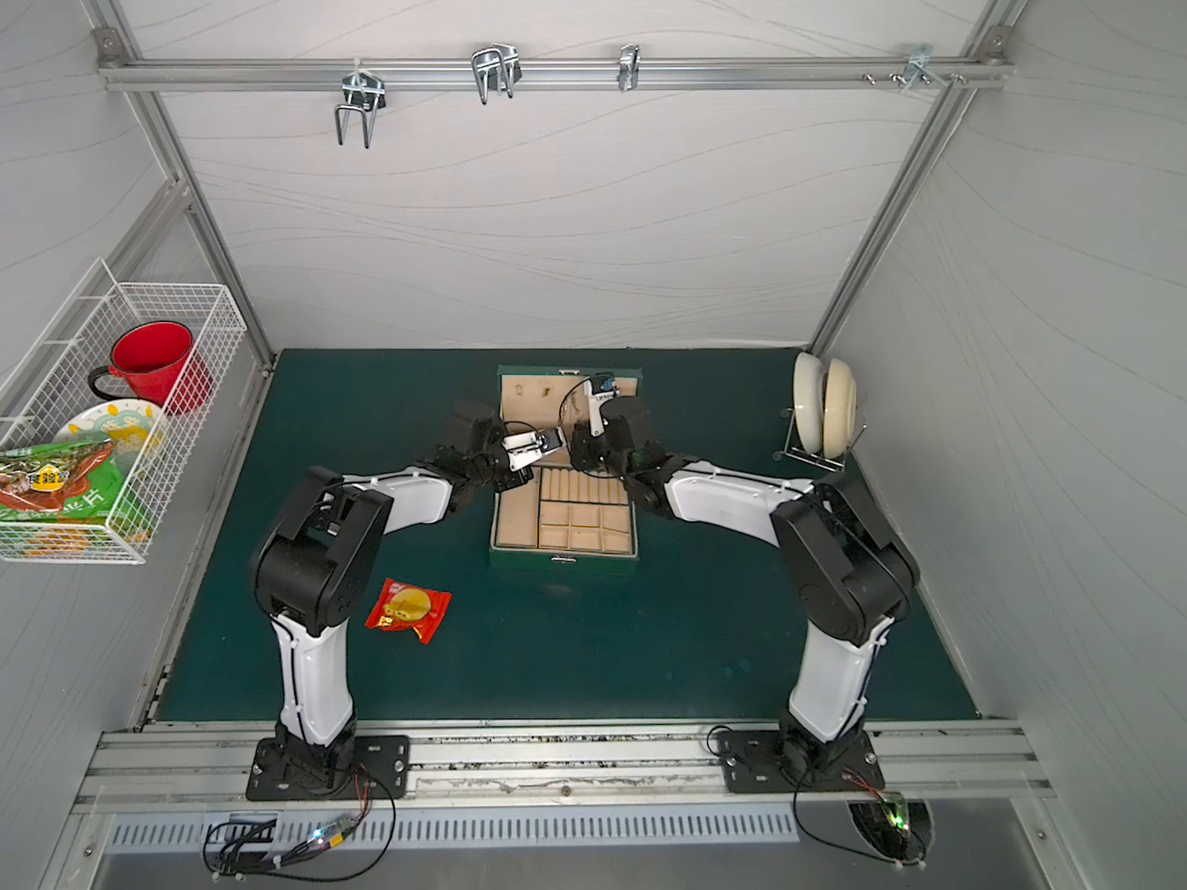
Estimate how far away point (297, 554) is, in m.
0.529
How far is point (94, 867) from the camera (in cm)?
68.9
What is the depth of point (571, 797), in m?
0.734
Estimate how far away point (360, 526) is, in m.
0.530
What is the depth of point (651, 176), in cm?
97.8
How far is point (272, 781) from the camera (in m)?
0.736
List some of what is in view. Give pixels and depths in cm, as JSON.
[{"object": "red mug", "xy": [158, 357], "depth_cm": 68.3}, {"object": "white patterned plate", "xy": [133, 427], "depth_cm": 68.4}, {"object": "white wire basket", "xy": [85, 453], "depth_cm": 56.5}, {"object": "small metal hook", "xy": [629, 67], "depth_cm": 80.2}, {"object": "black cable bundle", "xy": [227, 856], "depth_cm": 69.3}, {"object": "red yellow snack packet", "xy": [398, 605], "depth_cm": 86.9}]
